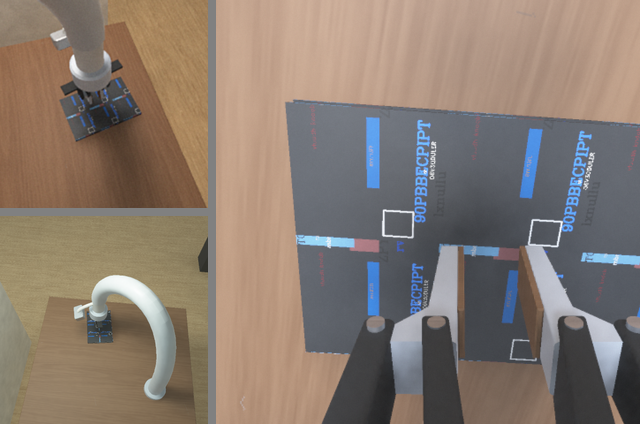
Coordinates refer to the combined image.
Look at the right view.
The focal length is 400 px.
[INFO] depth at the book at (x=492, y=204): 0.164 m
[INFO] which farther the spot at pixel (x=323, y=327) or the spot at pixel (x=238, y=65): the spot at pixel (x=323, y=327)
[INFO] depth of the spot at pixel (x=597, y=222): 0.164 m
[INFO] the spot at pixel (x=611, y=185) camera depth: 0.158 m
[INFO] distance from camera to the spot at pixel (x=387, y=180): 0.162 m
